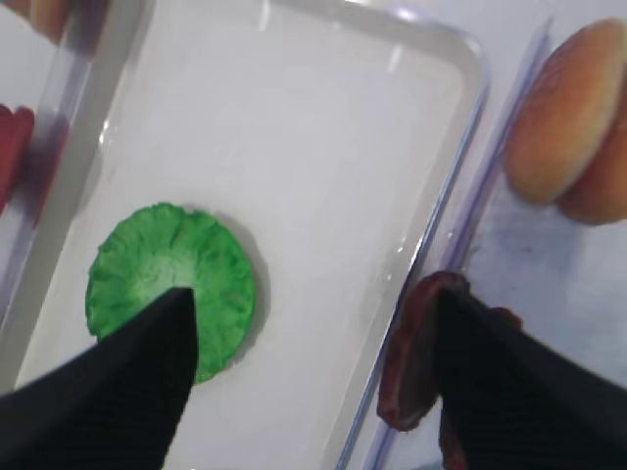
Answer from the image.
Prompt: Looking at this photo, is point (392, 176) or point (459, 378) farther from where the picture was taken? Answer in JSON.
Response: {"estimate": "point (392, 176)"}

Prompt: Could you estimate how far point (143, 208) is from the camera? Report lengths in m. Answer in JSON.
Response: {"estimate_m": 0.330}

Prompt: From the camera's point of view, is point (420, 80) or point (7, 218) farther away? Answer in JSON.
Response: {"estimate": "point (7, 218)"}

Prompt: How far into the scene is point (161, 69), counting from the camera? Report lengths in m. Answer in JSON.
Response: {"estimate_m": 0.349}

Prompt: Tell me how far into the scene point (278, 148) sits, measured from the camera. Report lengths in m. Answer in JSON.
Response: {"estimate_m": 0.337}

